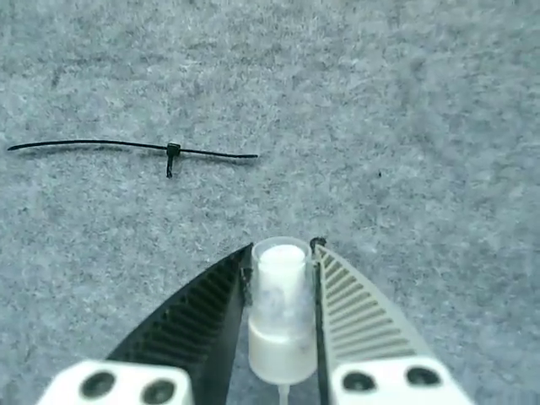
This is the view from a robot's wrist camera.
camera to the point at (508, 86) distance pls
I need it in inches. 5.3
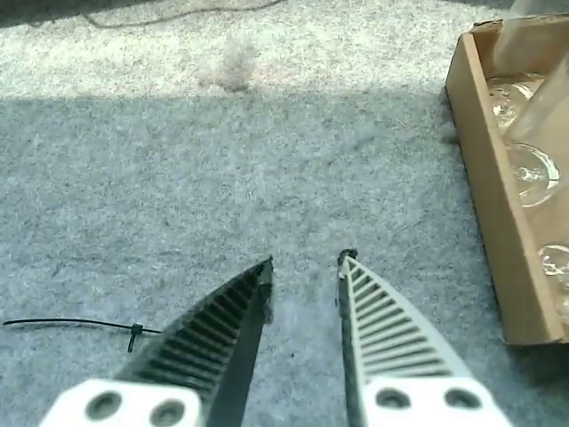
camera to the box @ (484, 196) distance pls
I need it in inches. 7.7
